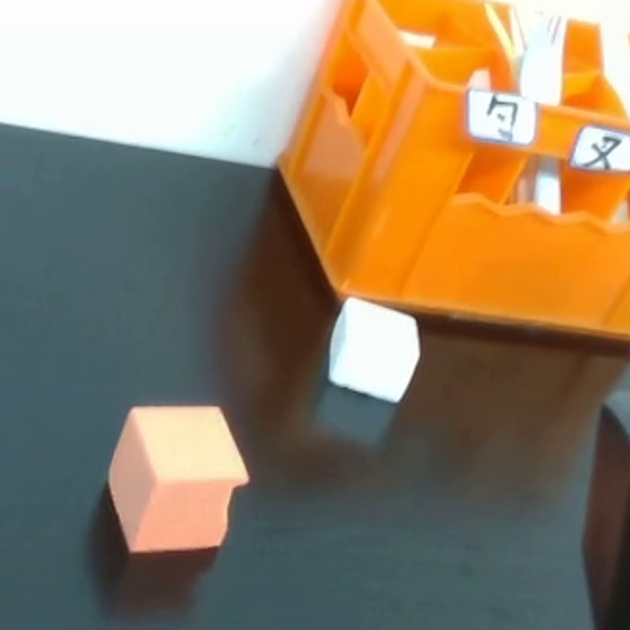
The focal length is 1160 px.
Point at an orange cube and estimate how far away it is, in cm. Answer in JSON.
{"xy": [176, 467], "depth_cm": 41.2}
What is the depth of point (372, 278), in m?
0.60
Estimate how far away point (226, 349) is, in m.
0.54
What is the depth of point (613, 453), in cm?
9.9
